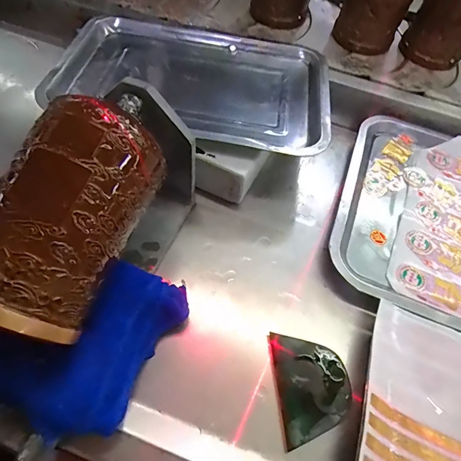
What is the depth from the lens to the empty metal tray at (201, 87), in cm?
39.3
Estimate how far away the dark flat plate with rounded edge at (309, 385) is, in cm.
27.2
